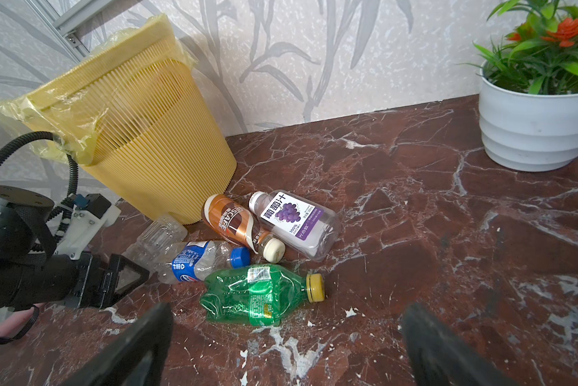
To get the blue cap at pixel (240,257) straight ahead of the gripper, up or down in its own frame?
down

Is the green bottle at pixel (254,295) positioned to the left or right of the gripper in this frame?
left

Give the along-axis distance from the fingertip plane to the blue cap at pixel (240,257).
around 20.2 centimeters

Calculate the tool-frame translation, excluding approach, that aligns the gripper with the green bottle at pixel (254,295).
left: 3.5 centimeters, down: 17.0 centimeters

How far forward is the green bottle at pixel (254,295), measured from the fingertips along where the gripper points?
around 14.3 centimeters

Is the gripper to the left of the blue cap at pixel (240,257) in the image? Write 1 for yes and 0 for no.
0

